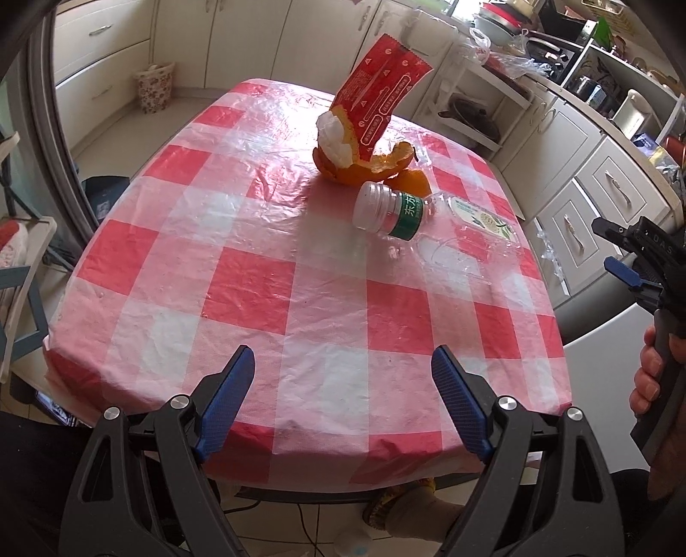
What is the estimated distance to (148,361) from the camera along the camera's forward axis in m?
0.11

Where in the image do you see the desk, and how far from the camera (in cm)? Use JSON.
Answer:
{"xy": [240, 295], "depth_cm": 15.8}

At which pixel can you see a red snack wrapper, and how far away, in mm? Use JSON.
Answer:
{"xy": [378, 94], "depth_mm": 221}

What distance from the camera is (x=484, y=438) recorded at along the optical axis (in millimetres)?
61

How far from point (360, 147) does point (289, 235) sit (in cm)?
13.7

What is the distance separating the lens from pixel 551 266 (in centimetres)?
63.6

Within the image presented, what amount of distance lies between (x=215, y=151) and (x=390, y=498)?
0.65 m

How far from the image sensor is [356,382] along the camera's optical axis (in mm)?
151

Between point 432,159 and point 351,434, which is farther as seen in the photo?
point 432,159

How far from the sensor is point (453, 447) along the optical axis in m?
0.14

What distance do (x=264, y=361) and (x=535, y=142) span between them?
115.1 cm

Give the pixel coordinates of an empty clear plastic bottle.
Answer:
(411, 214)

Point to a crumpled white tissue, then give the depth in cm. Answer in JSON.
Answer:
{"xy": [335, 136], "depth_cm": 20.1}

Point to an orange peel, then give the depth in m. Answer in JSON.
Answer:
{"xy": [360, 165], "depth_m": 0.215}

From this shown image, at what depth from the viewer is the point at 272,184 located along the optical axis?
0.717 ft

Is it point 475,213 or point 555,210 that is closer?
point 475,213

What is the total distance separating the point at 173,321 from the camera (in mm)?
133

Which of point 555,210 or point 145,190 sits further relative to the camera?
point 555,210

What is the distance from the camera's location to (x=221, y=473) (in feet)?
0.39

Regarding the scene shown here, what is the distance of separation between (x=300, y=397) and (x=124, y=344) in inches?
4.32

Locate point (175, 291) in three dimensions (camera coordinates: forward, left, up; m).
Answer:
(0.142, 0.104, -0.008)

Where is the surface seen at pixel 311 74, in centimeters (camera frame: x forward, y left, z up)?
(94.1, 13.9, 93.4)
